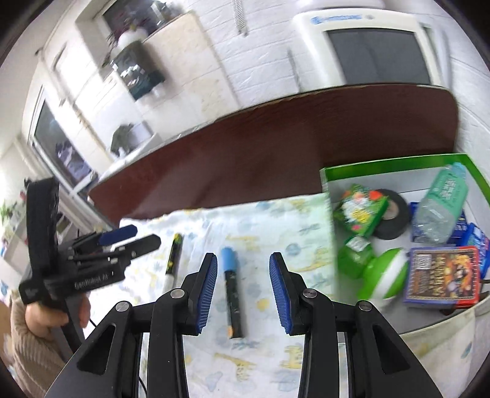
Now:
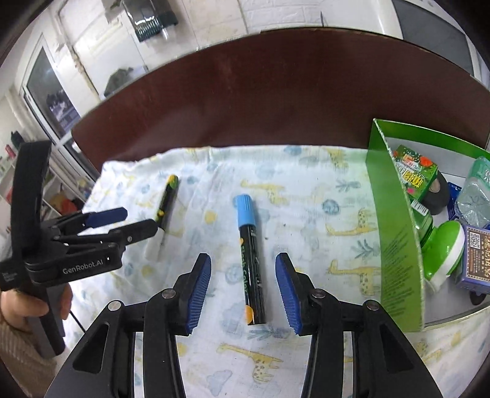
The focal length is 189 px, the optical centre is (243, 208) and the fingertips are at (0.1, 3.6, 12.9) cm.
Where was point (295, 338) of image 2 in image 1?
[264, 348]
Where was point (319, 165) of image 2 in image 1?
[286, 214]
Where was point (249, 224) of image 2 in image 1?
[230, 270]
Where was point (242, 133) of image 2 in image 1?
[226, 190]
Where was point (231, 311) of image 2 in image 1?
[220, 330]
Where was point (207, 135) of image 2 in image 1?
[200, 195]
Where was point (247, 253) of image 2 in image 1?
[229, 290]
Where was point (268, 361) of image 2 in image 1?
[245, 365]
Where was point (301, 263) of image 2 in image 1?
[268, 295]
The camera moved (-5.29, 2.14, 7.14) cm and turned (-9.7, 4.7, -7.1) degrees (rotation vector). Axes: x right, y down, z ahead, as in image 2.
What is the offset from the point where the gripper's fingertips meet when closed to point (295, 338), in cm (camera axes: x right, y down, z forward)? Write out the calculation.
In image 1: (264, 348)
Lens distortion: too large to triangulate
Depth by eye ≈ 12.6 cm
Right of the camera ≈ 4.3 cm
Down from the camera ≈ 10.8 cm
Offset = (right, down, depth) - fingertips = (4.3, 10.8, 12.6) - (0.1, 3.6, 12.9) = (4.2, 7.2, -0.3) cm
Is that point where the fingertips would close? no
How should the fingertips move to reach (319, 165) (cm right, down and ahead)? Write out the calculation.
In image 1: (286, 214)
Lens distortion: too large to triangulate
Depth by eye ≈ 22.4 cm
Right of the camera ≈ 9.7 cm
Down from the camera ≈ -5.5 cm
Offset = (right, down, depth) - fingertips = (9.7, -5.5, 22.4) - (0.1, 3.6, 12.9) = (9.6, -9.1, 9.5) cm
Is that point where the fingertips would close? no
